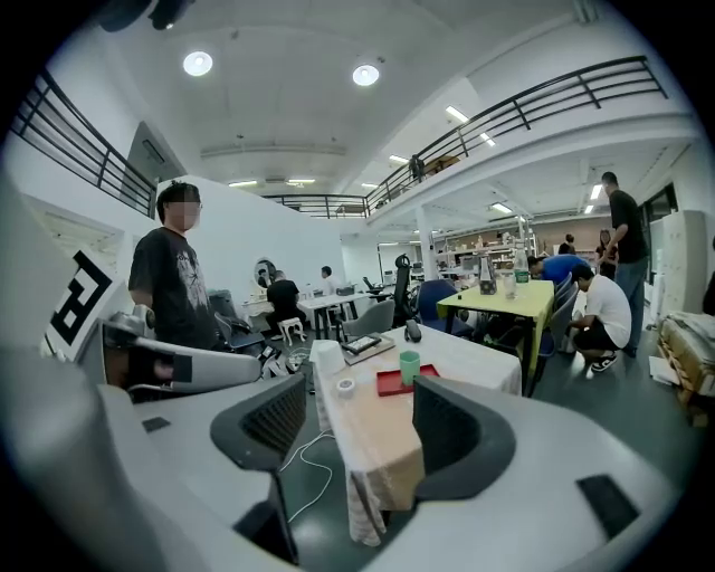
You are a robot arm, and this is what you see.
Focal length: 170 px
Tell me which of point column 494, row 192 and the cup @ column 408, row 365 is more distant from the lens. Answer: point column 494, row 192
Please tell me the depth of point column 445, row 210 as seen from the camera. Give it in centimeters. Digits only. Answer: 403.9
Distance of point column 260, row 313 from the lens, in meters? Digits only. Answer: 2.635
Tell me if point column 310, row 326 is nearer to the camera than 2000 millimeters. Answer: No
